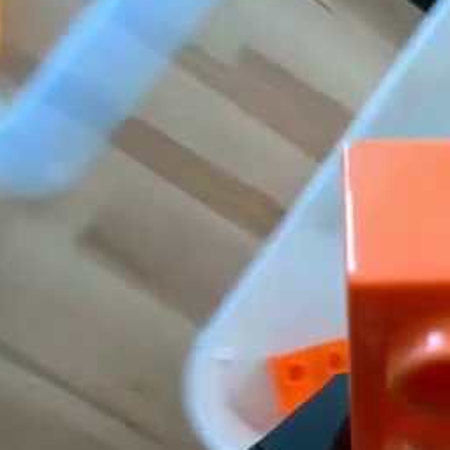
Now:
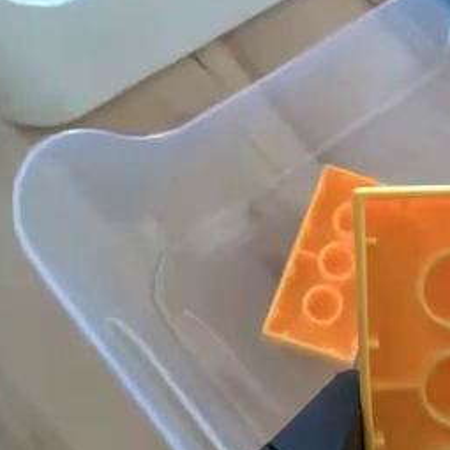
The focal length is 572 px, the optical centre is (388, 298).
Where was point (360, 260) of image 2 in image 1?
moved
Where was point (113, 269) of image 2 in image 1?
out of view
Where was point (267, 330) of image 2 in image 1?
out of view
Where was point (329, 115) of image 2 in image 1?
out of view
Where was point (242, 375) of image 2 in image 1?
out of view
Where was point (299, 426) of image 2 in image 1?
on the gripper
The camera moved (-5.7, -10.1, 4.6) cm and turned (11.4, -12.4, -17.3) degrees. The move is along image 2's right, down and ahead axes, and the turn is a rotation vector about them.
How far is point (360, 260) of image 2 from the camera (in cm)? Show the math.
Match in image 1: it moved, so can't triangulate
Estimated depth: about 8.8 cm
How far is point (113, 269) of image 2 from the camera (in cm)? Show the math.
Match in image 1: out of view, so can't triangulate
Estimated depth: about 21.2 cm
